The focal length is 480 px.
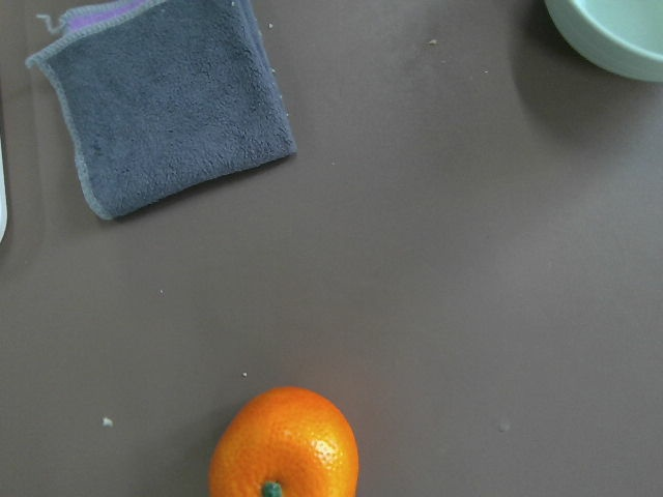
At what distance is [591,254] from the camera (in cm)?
26.3

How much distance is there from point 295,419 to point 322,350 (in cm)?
5.4

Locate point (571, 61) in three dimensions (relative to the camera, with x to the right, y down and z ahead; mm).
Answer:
(137, -107, 275)

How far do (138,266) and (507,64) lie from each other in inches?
9.71

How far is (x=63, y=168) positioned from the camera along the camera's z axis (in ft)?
0.97

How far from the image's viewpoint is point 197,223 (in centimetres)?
28.4

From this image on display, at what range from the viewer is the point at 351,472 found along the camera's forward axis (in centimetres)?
22.4

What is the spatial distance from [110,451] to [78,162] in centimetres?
16.8

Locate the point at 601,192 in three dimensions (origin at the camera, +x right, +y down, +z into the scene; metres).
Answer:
(0.149, -0.031, 0.266)

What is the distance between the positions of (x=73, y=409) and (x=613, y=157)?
341 mm

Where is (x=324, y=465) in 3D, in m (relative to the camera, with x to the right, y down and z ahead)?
(-0.004, 0.098, 0.214)

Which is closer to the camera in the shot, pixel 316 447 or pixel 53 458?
pixel 316 447

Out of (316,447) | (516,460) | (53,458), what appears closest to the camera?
(316,447)

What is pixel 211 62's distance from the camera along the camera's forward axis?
0.924ft

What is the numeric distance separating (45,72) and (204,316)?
0.18 meters

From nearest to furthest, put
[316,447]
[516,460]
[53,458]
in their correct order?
[316,447] < [516,460] < [53,458]

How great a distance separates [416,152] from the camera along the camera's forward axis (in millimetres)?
277

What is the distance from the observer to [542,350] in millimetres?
260

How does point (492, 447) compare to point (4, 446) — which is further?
point (4, 446)

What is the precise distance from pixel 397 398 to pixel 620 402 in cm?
11.7

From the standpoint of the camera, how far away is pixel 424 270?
0.885ft

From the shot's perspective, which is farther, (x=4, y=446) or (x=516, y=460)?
(x=4, y=446)

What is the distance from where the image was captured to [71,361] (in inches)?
11.10
